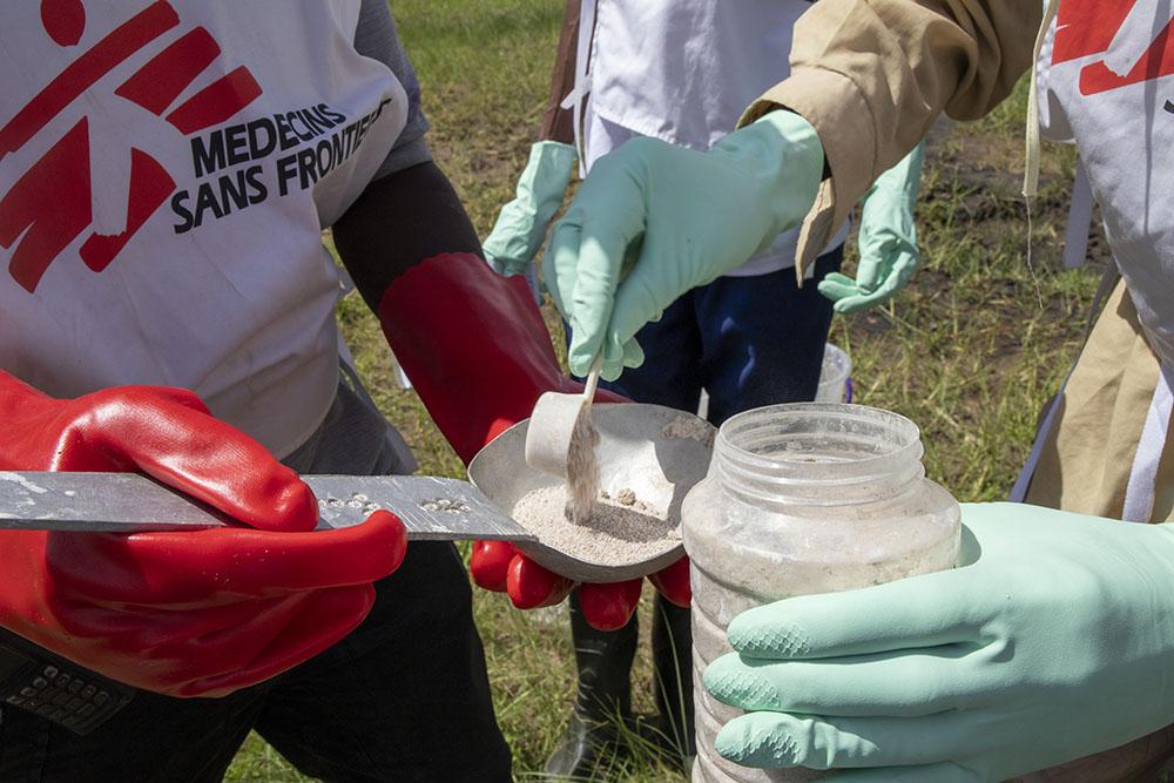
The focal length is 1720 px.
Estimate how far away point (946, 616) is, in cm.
76.1
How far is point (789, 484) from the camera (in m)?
0.75
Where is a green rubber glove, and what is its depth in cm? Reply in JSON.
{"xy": [672, 228], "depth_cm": 103.2}
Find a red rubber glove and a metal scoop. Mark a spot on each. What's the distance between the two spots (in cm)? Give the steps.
Red rubber glove: at (492, 393), depth ≈ 106.5 cm
Metal scoop: at (623, 463), depth ≈ 110.1 cm
Gap across the image ≈ 9.3 cm
Depth gap = 110.1 - 106.5 = 3.6 cm
Total distance = sqrt(gap across the image^2 + depth gap^2) = sqrt(9.3^2 + 3.6^2) = 10.0 cm
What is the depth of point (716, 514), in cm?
77.4
